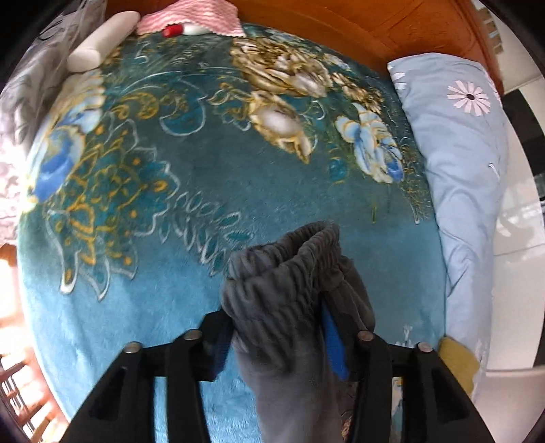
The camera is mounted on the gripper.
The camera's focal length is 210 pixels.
When pixel <434, 273> and pixel <406, 285> are compared by camera distance, the farther is pixel <434, 273>.
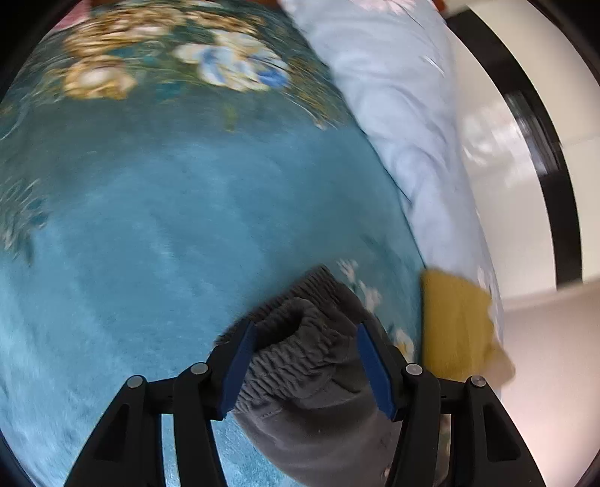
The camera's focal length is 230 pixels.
When pixel <284, 139> and pixel <452, 294> are compared by camera distance, the farther is pixel <452, 294>.
